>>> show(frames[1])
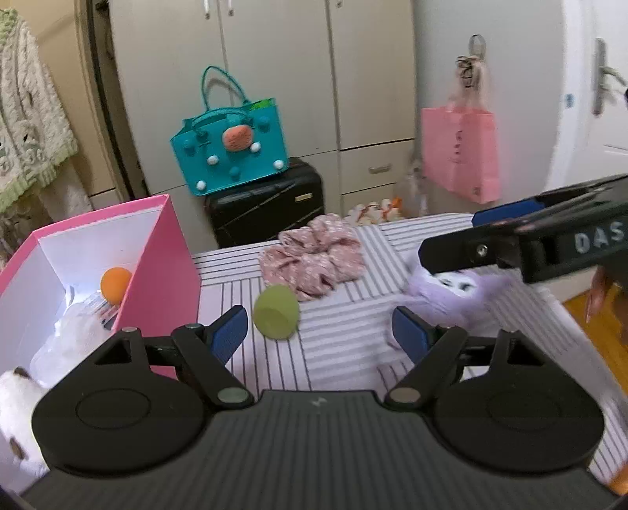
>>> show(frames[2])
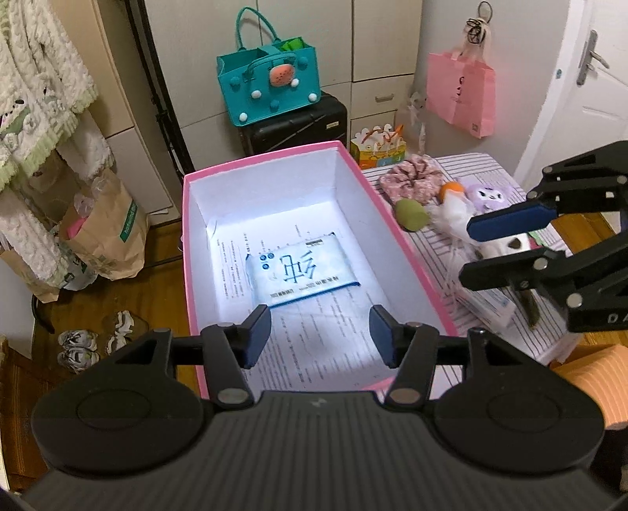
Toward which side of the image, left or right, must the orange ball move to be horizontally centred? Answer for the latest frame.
left

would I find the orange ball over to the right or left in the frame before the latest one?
left

